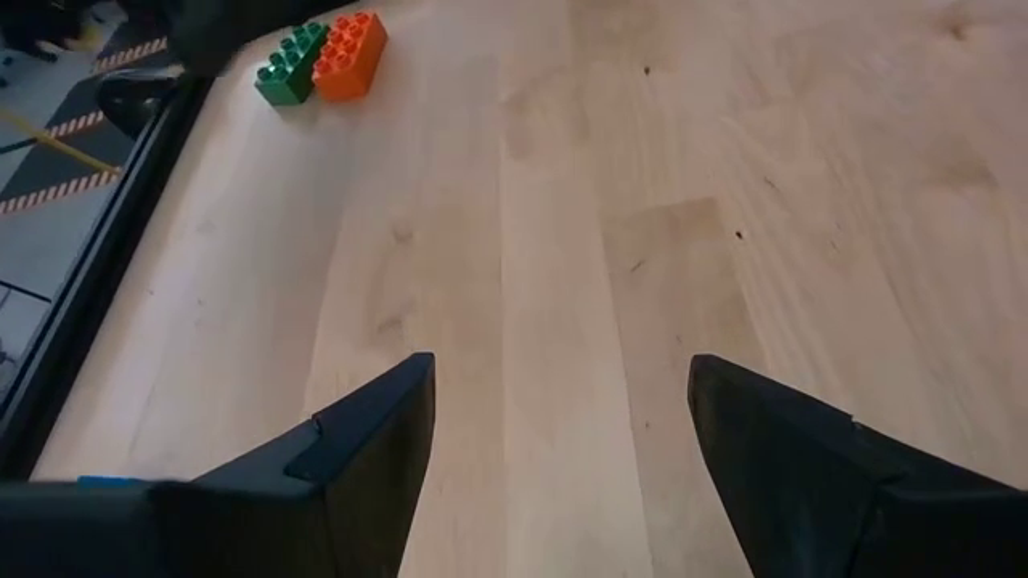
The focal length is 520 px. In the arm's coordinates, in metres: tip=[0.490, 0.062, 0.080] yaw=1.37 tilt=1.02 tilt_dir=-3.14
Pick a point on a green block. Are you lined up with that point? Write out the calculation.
Green block: at (283, 82)
Going straight down, the gripper lands at: (625, 488)
Gap right in the picture ≈ -0.193 m
Gap up in the picture ≈ 0.276 m
Picture right, in the arm's axes = (cos(yaw), sin(yaw)) = (cos(1.37), sin(1.37)) = (0.199, 0.980)
Picture up, in the arm's axes = (-sin(yaw), cos(yaw)) = (-0.980, 0.199)
Move = gap right · picture right + gap up · picture up = -0.193 · (0.199, 0.980) + 0.276 · (-0.980, 0.199) = (-0.309, -0.134) m
Target = tip + move = (0.490, 0.062) + (-0.309, -0.134) = (0.181, -0.072) m
Distance to move = √((-0.309)² + (-0.134)²) = 0.337 m
Lined up (within 0.02 m)? 0.337 ≥ 0.02, so no
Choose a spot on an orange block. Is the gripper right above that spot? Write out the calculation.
Orange block: at (350, 50)
Going straight down, the gripper lands at: (625, 488)
Gap right in the picture ≈ -0.139 m
Gap up in the picture ≈ 0.284 m
Picture right, in the arm's axes = (cos(yaw), sin(yaw)) = (cos(1.37), sin(1.37)) = (0.199, 0.980)
Picture up, in the arm's axes = (-sin(yaw), cos(yaw)) = (-0.980, 0.199)
Move = gap right · picture right + gap up · picture up = -0.139 · (0.199, 0.980) + 0.284 · (-0.980, 0.199) = (-0.306, -0.080) m
Target = tip + move = (0.490, 0.062) + (-0.306, -0.080) = (0.184, -0.018) m
Distance to move = √((-0.306)² + (-0.080)²) = 0.316 m
Lined up (within 0.02 m)? 0.316 ≥ 0.02, so no
